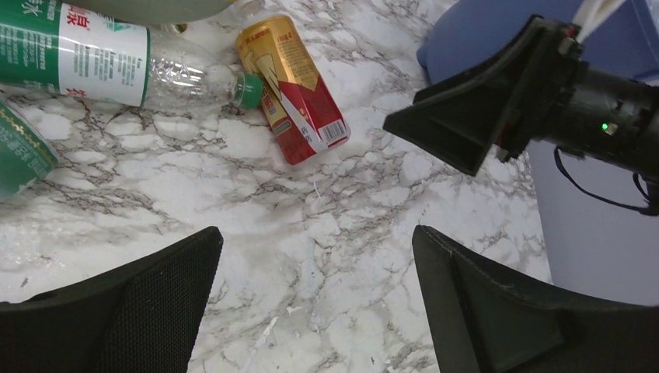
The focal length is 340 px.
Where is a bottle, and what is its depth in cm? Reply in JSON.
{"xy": [74, 54], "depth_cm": 22.5}
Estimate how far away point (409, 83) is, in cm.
53.3
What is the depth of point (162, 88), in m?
0.266
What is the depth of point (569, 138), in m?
0.231
